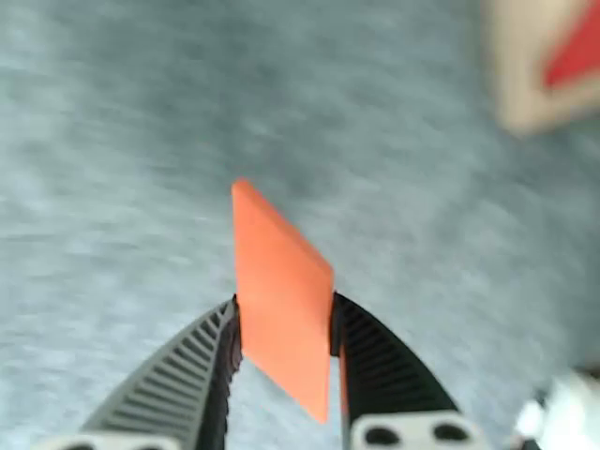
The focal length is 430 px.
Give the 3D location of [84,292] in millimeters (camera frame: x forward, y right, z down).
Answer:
(165, -79, 28)

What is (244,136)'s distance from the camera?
14.1 centimetres

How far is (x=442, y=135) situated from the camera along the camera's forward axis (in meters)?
0.154

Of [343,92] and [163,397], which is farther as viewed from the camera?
[343,92]

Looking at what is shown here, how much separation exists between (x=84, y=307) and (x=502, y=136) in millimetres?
174

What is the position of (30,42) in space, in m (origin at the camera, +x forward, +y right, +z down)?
(0.116, -0.071, -0.048)

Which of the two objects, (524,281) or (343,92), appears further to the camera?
(524,281)

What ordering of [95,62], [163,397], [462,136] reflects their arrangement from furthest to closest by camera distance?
[462,136] > [95,62] > [163,397]

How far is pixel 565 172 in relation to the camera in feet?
0.583

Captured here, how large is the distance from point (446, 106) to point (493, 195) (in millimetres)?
49

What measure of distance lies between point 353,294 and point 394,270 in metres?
0.021

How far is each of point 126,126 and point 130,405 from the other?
0.283ft

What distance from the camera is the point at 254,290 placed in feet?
0.364

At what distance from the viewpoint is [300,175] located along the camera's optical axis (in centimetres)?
15.1

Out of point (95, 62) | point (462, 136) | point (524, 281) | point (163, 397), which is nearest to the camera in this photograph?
point (163, 397)

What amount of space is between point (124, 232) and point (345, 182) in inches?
3.22

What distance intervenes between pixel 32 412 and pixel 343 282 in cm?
15.4

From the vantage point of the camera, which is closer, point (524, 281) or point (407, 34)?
point (407, 34)

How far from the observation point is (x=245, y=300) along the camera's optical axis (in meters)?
0.113

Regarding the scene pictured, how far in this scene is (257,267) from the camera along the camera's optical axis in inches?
4.23

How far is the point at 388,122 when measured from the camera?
0.146 meters

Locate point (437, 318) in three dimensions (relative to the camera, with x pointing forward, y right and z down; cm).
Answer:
(21.0, 7.2, 4.8)

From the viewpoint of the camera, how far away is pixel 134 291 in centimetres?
16.7
